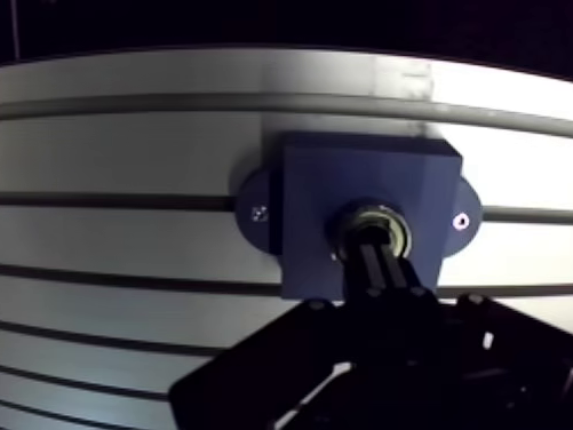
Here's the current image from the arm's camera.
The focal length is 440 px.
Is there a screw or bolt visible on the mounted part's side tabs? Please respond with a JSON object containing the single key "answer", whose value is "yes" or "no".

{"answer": "yes"}

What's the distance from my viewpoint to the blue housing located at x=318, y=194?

18.1 cm.

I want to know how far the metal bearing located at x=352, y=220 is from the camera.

17.9 cm.

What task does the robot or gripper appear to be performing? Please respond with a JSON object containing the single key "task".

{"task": "handling a metal ring-shaped part at the opening of a blue housing"}

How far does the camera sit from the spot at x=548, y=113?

18.3 cm.

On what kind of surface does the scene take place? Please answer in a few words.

A light grey surface with parallel dark grooves

